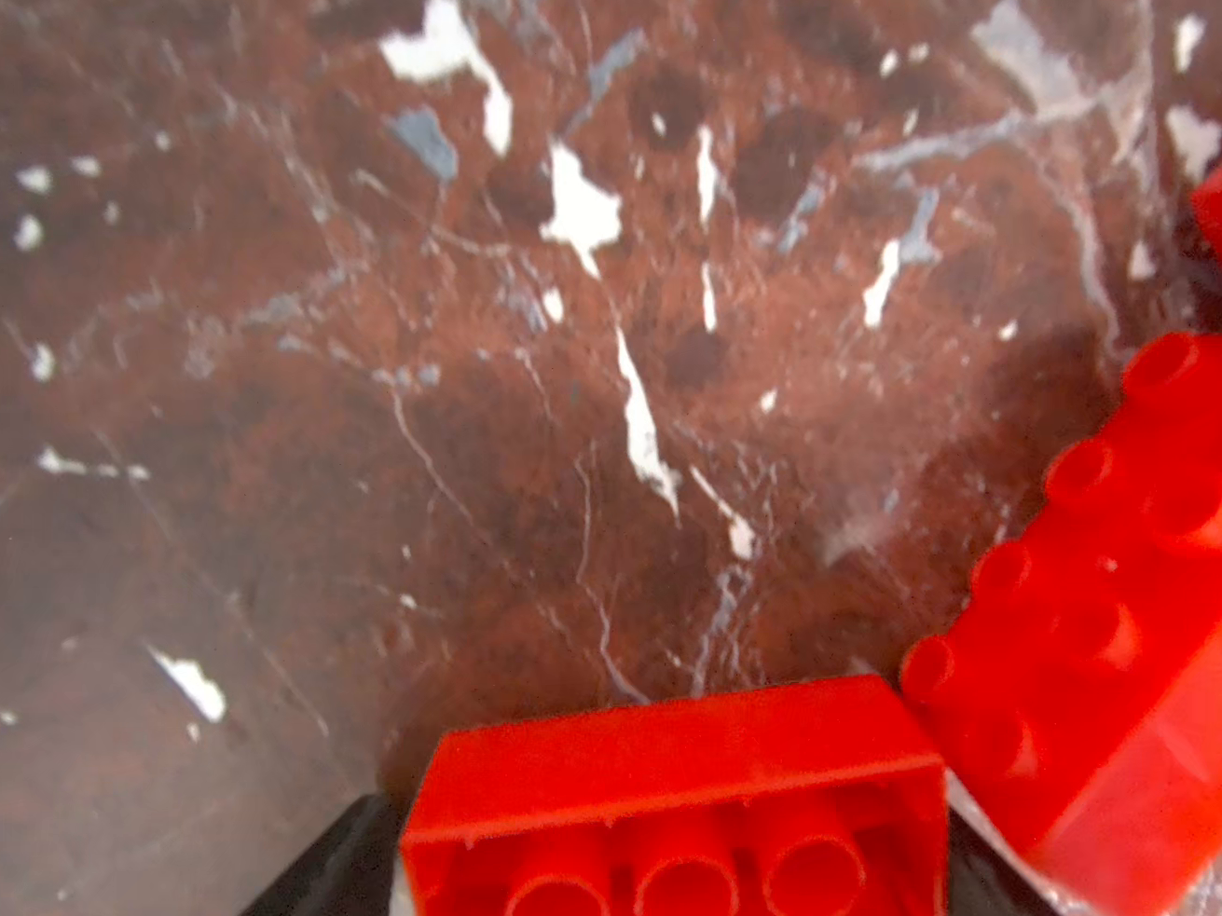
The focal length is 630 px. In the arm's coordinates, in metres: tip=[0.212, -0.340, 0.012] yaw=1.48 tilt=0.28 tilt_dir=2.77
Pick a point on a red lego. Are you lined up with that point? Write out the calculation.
Red lego: pixel (671, 862)
Spot straight below the gripper: (641, 836)
Offset right in the picture ≈ 0.003 m
Offset up in the picture ≈ 0.009 m (as if seen from straight overhead; perspective puts the point's pixel below the landing spot)
Picture right, in the arm's axes = (cos(yaw), sin(yaw)) = (cos(1.48), sin(1.48)) = (0.091, 0.996)
Picture up, in the arm's axes = (-sin(yaw), cos(yaw)) = (-0.996, 0.091)
Move = offset right × picture right + offset up × picture up = 0.003 × (0.091, 0.996) + 0.009 × (-0.996, 0.091) = (-0.009, 0.004) m
Goal = tip + move = (0.212, -0.340) + (-0.009, 0.004) = (0.203, -0.336) m
Distance to move = √((-0.009)² + 0.004²) = 0.010 m
Lined up (within 0.02 m)? 0.010 < 0.02, so yes
